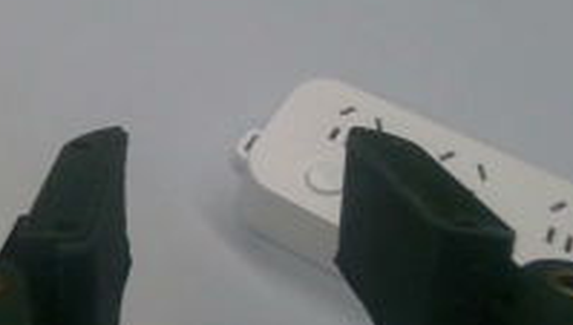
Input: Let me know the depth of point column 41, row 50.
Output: Depth: 29.9cm.
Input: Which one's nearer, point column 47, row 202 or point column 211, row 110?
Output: Point column 47, row 202 is nearer the lens.
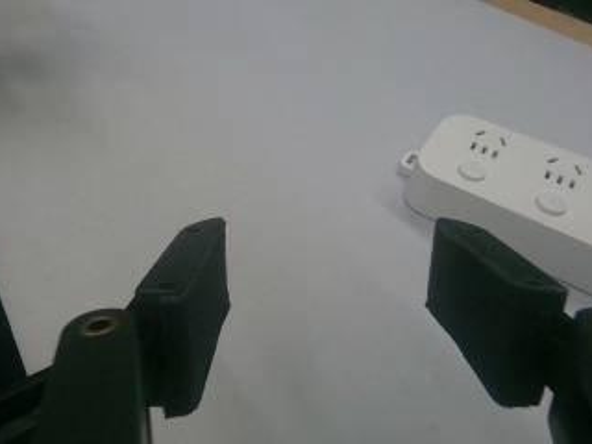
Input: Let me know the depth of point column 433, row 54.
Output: Depth: 36.8cm.
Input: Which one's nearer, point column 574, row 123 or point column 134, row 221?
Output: Point column 134, row 221 is nearer the lens.
